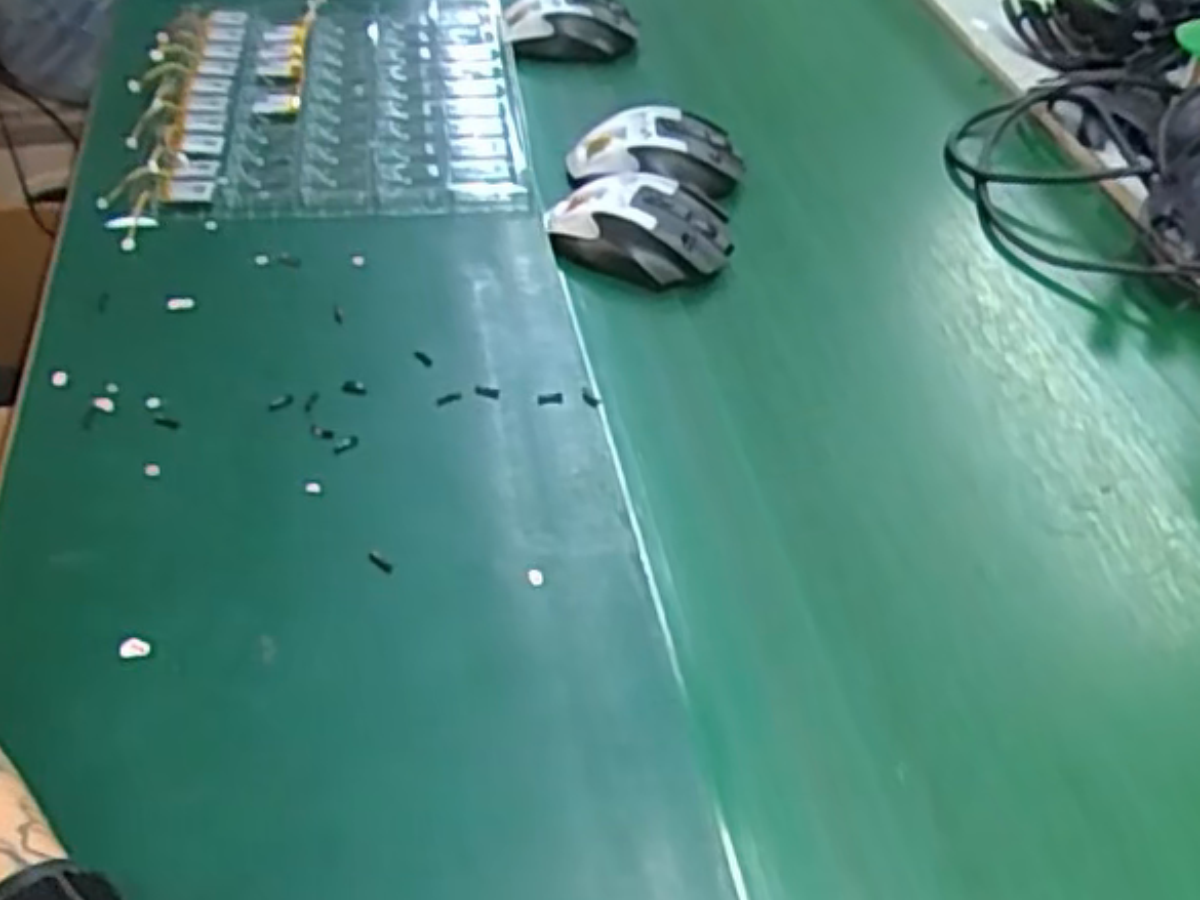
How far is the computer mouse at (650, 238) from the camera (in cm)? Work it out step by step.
Edges: (551, 206), (726, 265)
True size ≈ 11.5 cm
Size in the image = √((726 − 551)² + (265 − 206)²) = 185 px
Focal length ≈ 1150 px
Distance from the camera = focal length × true size ÷ size in the image = 1150 × 11.5 ÷ 185 = 71.5 cm
